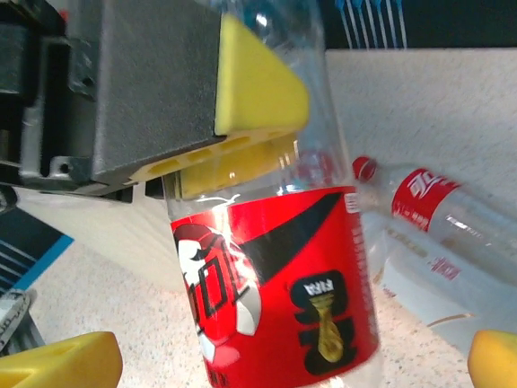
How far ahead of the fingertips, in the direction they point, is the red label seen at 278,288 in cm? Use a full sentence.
Measured along the approach axis, the fingertips are short of the red label seen at 278,288 by 2.7 cm.
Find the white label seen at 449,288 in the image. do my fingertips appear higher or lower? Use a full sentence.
In the image, the fingertips appear lower than the white label seen at 449,288.
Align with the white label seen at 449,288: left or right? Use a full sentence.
To grasp the white label seen at 449,288, the jaws have to slide right.
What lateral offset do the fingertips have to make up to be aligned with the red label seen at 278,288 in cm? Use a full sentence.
The horizontal offset in the image from the tool tip to the red label seen at 278,288 is 0.5 cm to the left.
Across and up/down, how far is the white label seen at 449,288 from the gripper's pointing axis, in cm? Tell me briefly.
You'd move 12.0 cm to the right and 9.2 cm down.
